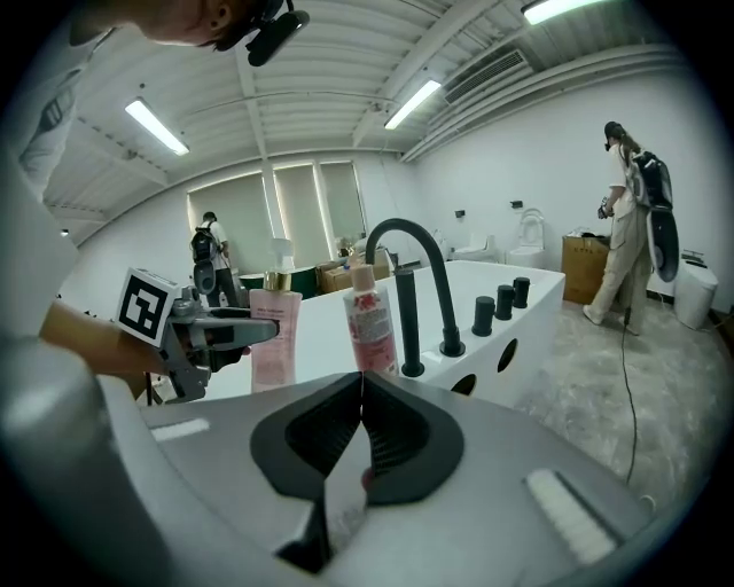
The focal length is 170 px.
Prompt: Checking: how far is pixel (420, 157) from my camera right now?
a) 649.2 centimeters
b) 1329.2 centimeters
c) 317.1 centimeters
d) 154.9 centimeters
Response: c)

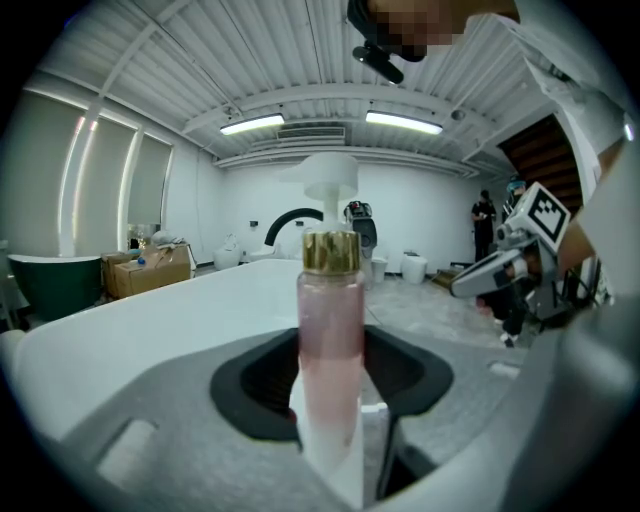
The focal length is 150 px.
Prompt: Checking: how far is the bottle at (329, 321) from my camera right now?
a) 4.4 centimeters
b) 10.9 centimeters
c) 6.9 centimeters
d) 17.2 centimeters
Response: b)

